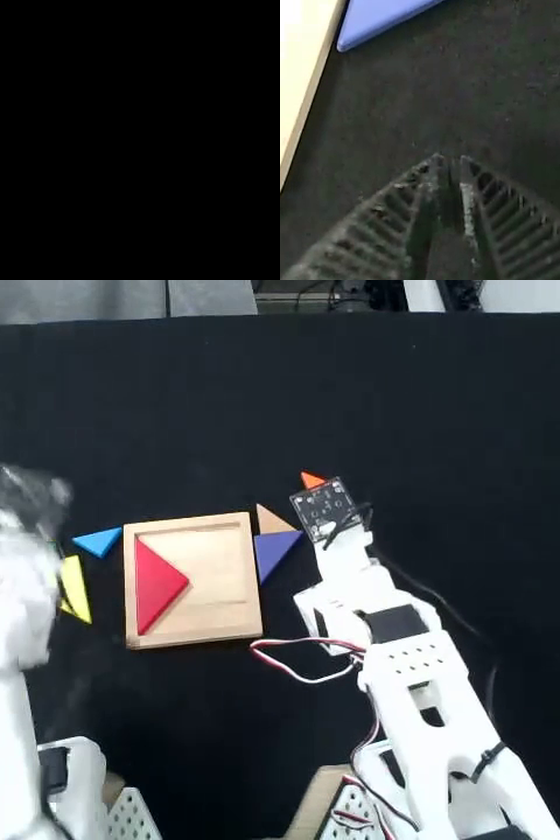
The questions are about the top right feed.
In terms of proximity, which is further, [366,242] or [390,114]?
[390,114]

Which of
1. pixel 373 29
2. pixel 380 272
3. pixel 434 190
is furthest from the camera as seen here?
pixel 373 29

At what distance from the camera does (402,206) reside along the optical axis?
0.368 feet

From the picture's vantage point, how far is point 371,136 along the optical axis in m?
0.162

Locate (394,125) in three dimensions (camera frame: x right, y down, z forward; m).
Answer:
(-0.008, -0.005, 0.162)

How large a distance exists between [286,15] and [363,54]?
1.05 inches

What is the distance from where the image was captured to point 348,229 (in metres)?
0.105

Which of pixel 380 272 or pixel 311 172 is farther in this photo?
pixel 311 172

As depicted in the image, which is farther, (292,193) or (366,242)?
(292,193)

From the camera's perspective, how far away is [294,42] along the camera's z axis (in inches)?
6.35

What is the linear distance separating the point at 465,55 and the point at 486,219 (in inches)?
2.67

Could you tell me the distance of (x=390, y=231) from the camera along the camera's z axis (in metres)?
0.104

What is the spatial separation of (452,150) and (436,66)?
28 mm

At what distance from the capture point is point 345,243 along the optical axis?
0.334ft

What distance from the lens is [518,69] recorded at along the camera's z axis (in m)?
0.158

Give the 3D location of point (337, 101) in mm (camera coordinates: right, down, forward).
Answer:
(-26, -12, 163)

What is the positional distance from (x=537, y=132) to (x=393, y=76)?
5.0cm

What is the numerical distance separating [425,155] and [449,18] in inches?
1.78

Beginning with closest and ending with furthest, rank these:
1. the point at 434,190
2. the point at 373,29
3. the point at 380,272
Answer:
the point at 380,272
the point at 434,190
the point at 373,29

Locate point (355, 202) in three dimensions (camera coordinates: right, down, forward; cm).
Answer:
(-2.0, 2.0, 16.3)

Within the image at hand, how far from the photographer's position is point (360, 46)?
162 mm

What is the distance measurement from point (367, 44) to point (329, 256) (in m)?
0.082

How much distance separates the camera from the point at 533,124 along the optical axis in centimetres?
15.8
